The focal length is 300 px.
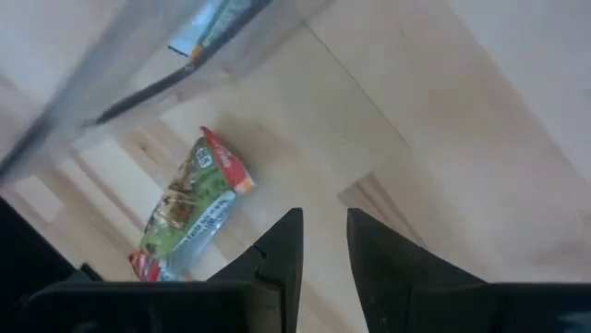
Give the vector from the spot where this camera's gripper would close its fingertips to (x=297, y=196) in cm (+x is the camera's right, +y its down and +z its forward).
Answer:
(-1.0, -0.3, 5.2)

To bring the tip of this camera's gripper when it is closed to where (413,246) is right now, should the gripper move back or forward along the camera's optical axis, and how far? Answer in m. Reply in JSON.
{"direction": "back", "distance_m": 0.035}

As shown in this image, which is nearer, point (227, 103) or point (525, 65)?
point (525, 65)

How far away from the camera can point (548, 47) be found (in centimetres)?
10.8

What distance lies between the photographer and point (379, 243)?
0.249 feet

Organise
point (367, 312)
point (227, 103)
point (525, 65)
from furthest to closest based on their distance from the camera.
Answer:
point (227, 103)
point (525, 65)
point (367, 312)

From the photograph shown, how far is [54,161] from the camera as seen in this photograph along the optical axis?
0.21 m

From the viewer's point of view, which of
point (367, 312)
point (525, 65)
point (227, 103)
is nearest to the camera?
point (367, 312)

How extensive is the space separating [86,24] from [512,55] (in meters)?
0.21

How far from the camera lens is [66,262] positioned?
25.5cm

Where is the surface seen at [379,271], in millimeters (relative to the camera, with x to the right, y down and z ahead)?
(21, 25, 74)

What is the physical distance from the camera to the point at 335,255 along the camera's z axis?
168 mm

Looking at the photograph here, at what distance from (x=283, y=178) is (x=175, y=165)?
0.07m

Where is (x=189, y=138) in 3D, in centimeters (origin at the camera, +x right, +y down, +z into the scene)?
(-6.0, -1.7, 16.9)

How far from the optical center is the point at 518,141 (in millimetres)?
122

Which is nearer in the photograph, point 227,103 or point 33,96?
point 227,103

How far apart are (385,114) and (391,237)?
0.07 metres

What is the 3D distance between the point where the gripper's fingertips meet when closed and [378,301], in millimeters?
38

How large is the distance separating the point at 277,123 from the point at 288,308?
98 mm

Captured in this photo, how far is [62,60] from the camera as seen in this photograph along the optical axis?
0.581 ft

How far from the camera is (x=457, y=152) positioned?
5.11 inches

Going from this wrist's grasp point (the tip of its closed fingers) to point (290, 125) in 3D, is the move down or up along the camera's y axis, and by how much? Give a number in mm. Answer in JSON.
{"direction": "up", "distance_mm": 40}

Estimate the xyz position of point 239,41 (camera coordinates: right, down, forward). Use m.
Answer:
(-0.027, -0.060, 0.141)

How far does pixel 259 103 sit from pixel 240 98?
0.01 metres

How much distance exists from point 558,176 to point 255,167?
136 millimetres

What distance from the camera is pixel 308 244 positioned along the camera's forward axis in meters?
0.17

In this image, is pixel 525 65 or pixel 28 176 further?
pixel 28 176
